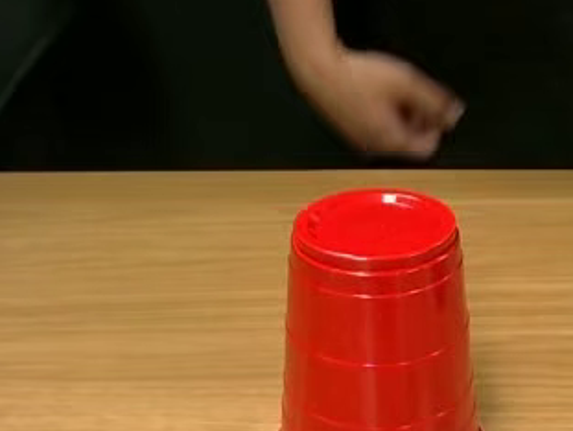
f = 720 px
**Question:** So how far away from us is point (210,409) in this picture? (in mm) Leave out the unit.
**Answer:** 349

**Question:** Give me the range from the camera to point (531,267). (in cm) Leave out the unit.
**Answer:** 44.9

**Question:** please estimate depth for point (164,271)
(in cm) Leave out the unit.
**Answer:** 48.0

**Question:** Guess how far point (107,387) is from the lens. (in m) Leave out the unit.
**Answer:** 0.372

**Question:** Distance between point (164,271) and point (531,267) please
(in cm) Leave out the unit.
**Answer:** 23.7

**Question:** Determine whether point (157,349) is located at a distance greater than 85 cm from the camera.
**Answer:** No

